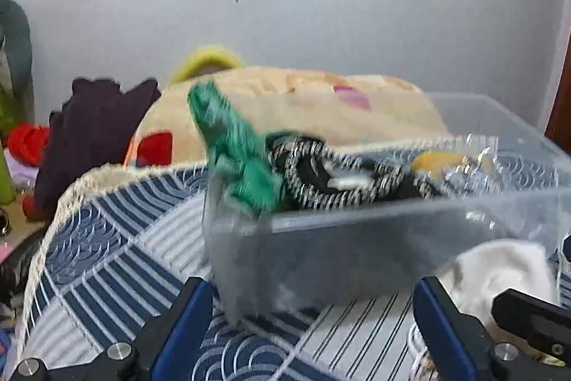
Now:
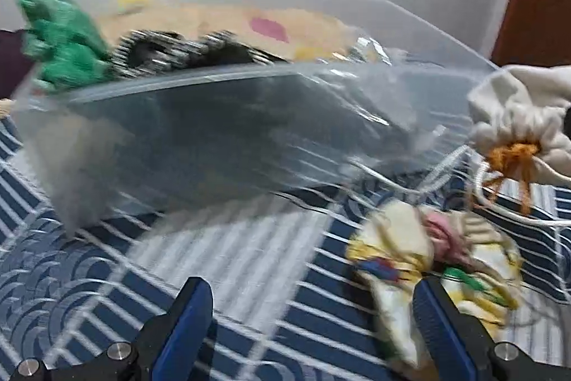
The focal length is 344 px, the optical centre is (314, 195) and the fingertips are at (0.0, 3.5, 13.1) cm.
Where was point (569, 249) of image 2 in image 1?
out of view
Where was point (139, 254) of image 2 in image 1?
[304, 344]
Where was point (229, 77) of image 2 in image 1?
[407, 213]
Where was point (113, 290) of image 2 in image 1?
[282, 374]
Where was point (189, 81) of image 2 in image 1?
[376, 216]
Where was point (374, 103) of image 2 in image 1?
[502, 221]
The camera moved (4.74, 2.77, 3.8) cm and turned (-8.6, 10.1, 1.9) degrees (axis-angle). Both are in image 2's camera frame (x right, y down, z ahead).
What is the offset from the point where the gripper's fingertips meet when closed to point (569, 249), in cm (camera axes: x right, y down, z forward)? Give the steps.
Same point in image 1: out of view, so can't triangulate
Estimated depth ≈ 17.9 cm
Right of the camera ≈ 16.8 cm
Down from the camera ≈ 3.6 cm
From the fingertips = (right, down, depth) - fingertips = (16.8, 3.6, 17.9) - (0.0, 3.5, 13.1) = (16.8, 0.1, 4.8) cm
Between the fingers? no
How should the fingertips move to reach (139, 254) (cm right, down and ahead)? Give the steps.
Same point in image 1: (304, 344)
Lens distortion: too large to triangulate
Estimated depth ≈ 14.4 cm
Right of the camera ≈ -8.1 cm
Down from the camera ≈ 2.8 cm
From the fingertips = (right, down, depth) - fingertips = (-8.1, 2.8, 14.4) - (0.0, 3.5, 13.1) = (-8.1, -0.7, 1.3) cm
Between the fingers? no
